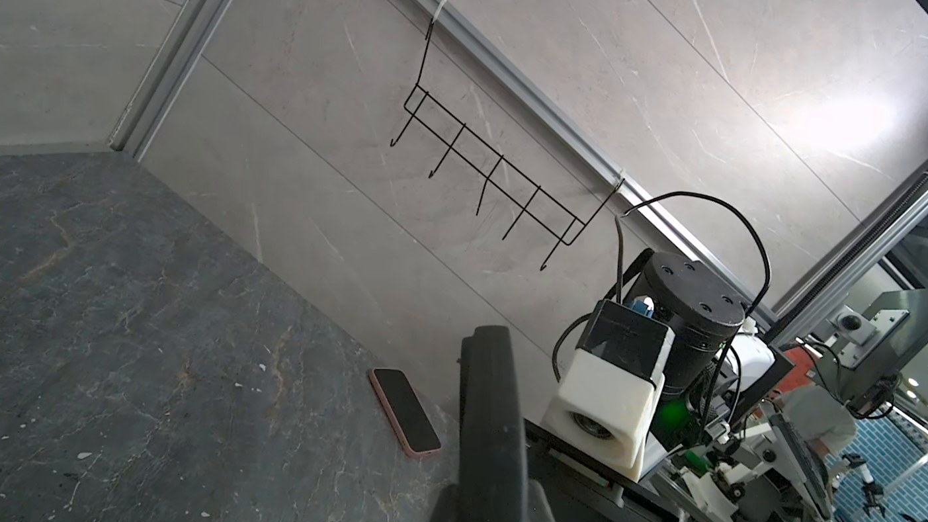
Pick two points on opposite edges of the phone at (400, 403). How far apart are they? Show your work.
True size ≈ 14.6 cm
Opposite edges: (383, 368), (426, 454)
Apparent size = √((426 - 383)² + (454 - 368)²) = 96 px
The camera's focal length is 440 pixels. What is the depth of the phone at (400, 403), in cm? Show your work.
Distance = focal length × true size / apparent size = 440 × 14.6 / 96 = 66.9 cm
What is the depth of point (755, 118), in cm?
69.8
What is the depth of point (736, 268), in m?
0.75
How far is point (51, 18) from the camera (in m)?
0.51
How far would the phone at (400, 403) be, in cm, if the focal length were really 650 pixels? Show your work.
Distance = focal length × true size / apparent size = 650 × 14.6 / 96 = 98.9 cm
